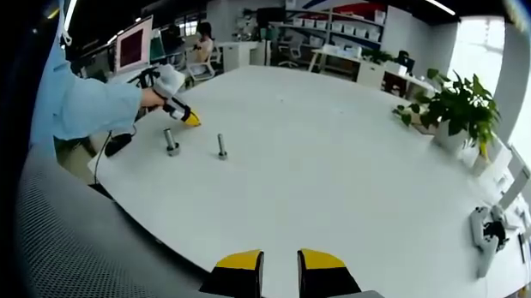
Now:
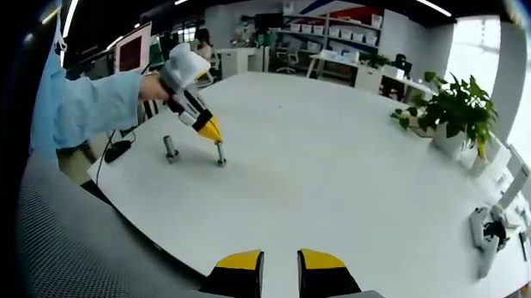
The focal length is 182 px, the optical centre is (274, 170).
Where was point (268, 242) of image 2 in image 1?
[266, 238]
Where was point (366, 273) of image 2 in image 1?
[366, 270]
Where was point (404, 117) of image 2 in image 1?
[406, 114]
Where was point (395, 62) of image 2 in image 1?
[397, 58]
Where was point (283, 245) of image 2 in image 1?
[282, 240]
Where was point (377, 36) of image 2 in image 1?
[379, 32]
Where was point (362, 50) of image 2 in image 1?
[365, 45]
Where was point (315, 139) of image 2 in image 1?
[316, 133]
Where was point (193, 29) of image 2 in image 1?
[195, 23]
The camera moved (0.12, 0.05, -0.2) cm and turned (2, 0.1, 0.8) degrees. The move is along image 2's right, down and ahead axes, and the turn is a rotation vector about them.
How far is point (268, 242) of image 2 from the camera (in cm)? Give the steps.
Match in image 1: (266, 238)
Lens distortion: too large to triangulate
Depth by eye ≈ 26.5 cm
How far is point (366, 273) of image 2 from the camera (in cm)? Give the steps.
Match in image 1: (366, 270)
Lens distortion: too large to triangulate
Depth by eye ≈ 22.0 cm
